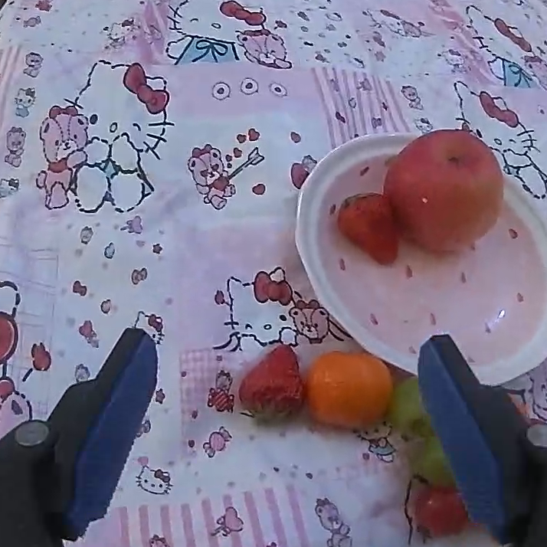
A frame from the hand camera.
Sliding the plate at (497,296) straight sideways out of the frame, which way is the longer trip, left or right?
left

If this photo were flipped left-to-right, on which side would the strawberry at (365,217) appear, right or left?
left

